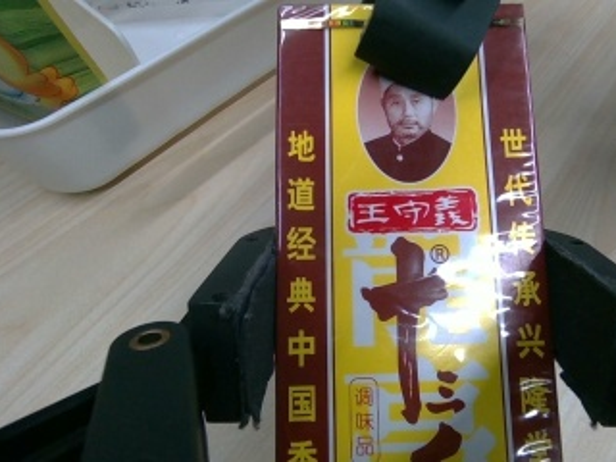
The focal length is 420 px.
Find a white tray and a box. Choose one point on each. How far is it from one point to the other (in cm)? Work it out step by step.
White tray: pixel (203, 41), depth ≈ 17.6 cm
Box: pixel (414, 380), depth ≈ 7.5 cm
Gap across the image ≈ 13.3 cm
Depth gap = 17.6 − 7.5 = 10.1 cm
Total distance = √(gap across the image² + depth gap²) = √(13.3² + 10.1²) = 16.7 cm
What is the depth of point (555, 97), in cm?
24.6
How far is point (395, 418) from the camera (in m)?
0.074
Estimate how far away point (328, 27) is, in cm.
8.7
